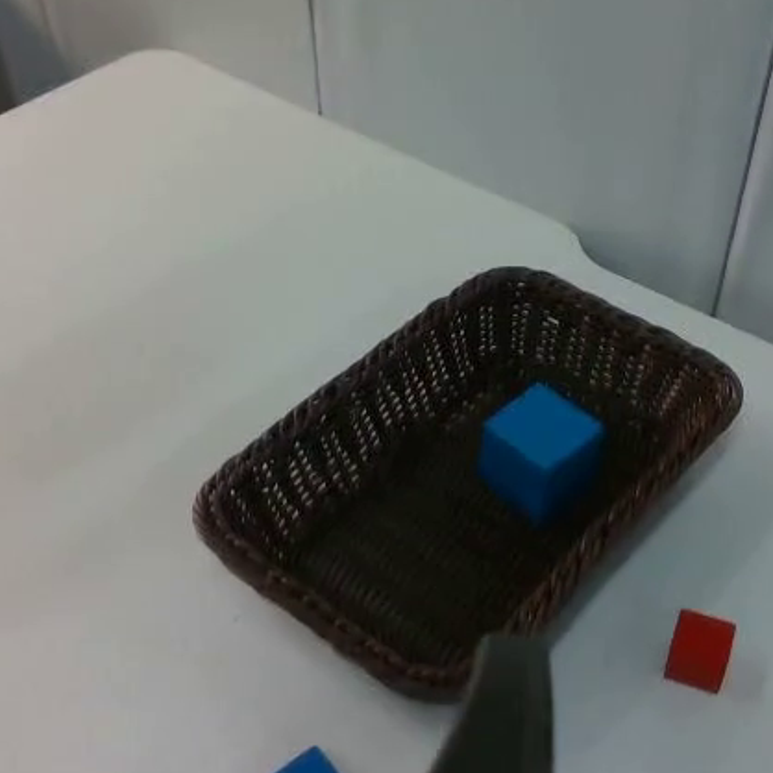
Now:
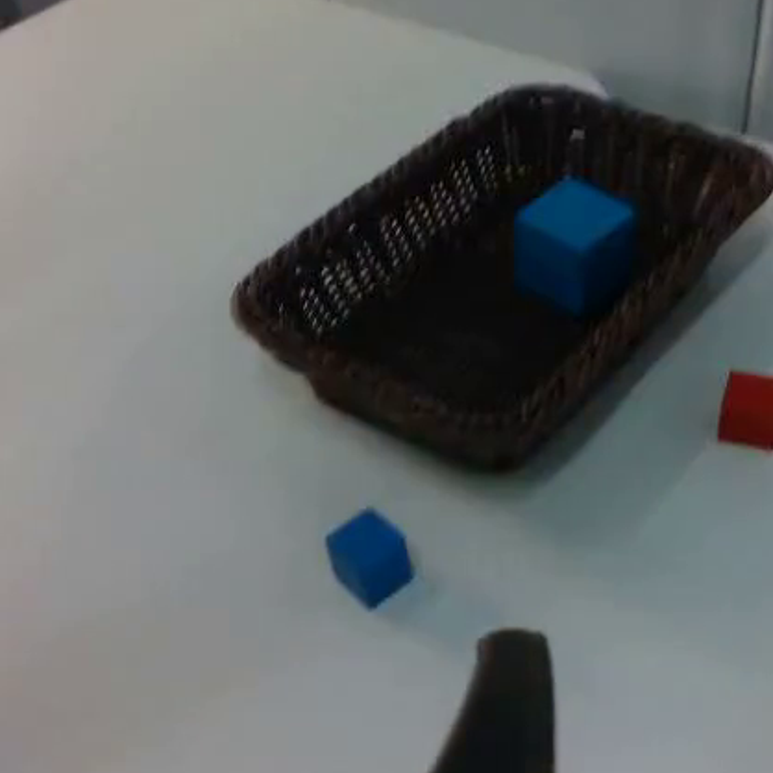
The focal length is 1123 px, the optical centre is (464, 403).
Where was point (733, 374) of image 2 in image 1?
[684, 612]
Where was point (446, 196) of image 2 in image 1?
[417, 382]
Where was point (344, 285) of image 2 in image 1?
[309, 477]
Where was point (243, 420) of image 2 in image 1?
[197, 613]
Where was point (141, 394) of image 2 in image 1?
[97, 574]
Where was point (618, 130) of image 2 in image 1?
[592, 323]
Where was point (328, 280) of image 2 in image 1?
[294, 473]
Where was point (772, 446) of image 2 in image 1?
[715, 690]
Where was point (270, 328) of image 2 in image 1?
[232, 541]
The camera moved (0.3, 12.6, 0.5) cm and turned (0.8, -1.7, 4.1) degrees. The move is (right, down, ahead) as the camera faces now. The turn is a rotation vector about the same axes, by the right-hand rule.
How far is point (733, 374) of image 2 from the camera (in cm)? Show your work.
Same point in image 1: (684, 612)
Lens distortion: small
Corrected for the turn = (684, 612) rotated by (-0.8, 1.7, -4.1) degrees = (735, 612)
Parallax in y = 612 - 374 = 238 px
Pixels from centre = 612 - 403 = 209 px
Depth = (focal length · move down - pixels from centre · move ahead) / parallax = (1123 · 12.6 - 209 · 0.5) / 238 = (14149.8 - 104.5) / 238 = 14045.3 / 238 = 59.0 cm
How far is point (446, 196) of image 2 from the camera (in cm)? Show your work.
Same point in image 1: (417, 382)
Lens distortion: small
Corrected for the turn = (417, 382) rotated by (-0.8, 1.7, -4.1) degrees = (450, 400)
Parallax in y = 400 - 196 = 204 px
Pixels from centre = 400 - 403 = -3 px
Depth = (focal length · move down - pixels from centre · move ahead) / parallax = (1123 · 12.6 - (-3) · 0.5) / 204 = (14149.8 - (-1.5)) / 204 = 14151.3 / 204 = 69.4 cm
